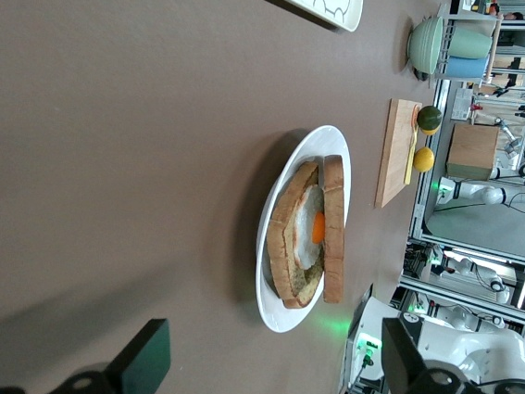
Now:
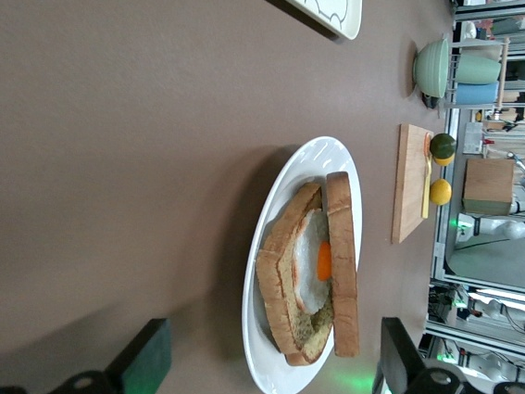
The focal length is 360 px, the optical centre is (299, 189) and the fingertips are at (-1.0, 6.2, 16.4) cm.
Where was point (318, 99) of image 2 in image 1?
[319, 87]
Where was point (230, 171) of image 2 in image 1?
[246, 156]
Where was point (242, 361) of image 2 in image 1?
[250, 303]
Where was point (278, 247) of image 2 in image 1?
[283, 217]
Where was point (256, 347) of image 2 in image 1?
[263, 293]
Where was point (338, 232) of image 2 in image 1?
[331, 207]
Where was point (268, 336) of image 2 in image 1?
[270, 286]
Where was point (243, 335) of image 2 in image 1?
[256, 283]
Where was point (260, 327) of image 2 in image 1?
[265, 278]
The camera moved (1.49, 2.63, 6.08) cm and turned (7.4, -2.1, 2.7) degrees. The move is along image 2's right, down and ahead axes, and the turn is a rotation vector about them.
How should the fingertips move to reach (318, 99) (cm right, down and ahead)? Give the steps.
In image 1: (319, 87)
Lens distortion: small
Without the rotation = (319, 87) rotated by (-7.4, 2.1, -2.7) degrees = (328, 134)
Parallax in y = 134 - 99 = 35 px
Pixels from centre = 134 - 189 = -55 px
Depth = (focal length · move down - pixels from centre · move ahead) / parallax = (360 · 2.63 - (-55) · 6.08) / 35 = (946.8 - (-334.4)) / 35 = 1281.2 / 35 = 36.6 cm
Right of the camera = (x - centre x) · depth / focal length = (318 - 299) · 36.6 / 360 = 1.9 cm
Down from the camera = (y - centre y) · depth / focal length = (99 - 189) · 36.6 / 360 = -9.2 cm
Offset = (right, down, depth) - fingertips = (1.9, -9.2, 36.6) - (-1.0, 6.2, 16.4) = (2.9, -15.4, 20.2) cm
If I closed now, would that point be between the fingertips? no
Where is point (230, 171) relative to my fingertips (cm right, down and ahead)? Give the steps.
In image 1: (246, 156)
Lens distortion: small
Without the rotation = (246, 156) rotated by (-7.4, 2.1, -2.7) degrees = (259, 205)
Parallax in y = 205 - 171 = 34 px
Pixels from centre = 205 - 189 = 16 px
Depth = (focal length · move down - pixels from centre · move ahead) / parallax = (360 · 2.63 - 16 · 6.08) / 34 = (946.8 - 97.28) / 34 = 849.52 / 34 = 25.0 cm
Right of the camera = (x - centre x) · depth / focal length = (230 - 299) · 25.0 / 360 = -4.8 cm
Down from the camera = (y - centre y) · depth / focal length = (171 - 189) · 25.0 / 360 = -1.2 cm
Offset = (right, down, depth) - fingertips = (-4.8, -1.2, 25.0) - (-1.0, 6.2, 16.4) = (-3.8, -7.4, 8.6) cm
If I closed now, would that point be between the fingertips? no
